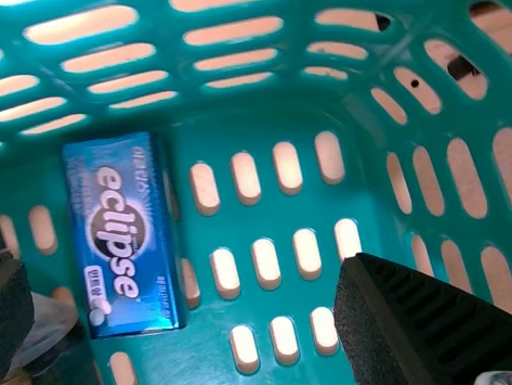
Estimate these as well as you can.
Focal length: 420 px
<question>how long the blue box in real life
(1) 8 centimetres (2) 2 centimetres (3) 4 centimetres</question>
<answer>(1) 8 centimetres</answer>
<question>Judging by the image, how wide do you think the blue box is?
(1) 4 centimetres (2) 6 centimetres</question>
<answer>(1) 4 centimetres</answer>
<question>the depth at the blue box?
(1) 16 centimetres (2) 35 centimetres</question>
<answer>(1) 16 centimetres</answer>
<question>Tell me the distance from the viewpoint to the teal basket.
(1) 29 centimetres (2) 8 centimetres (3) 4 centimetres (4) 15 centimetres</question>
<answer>(4) 15 centimetres</answer>
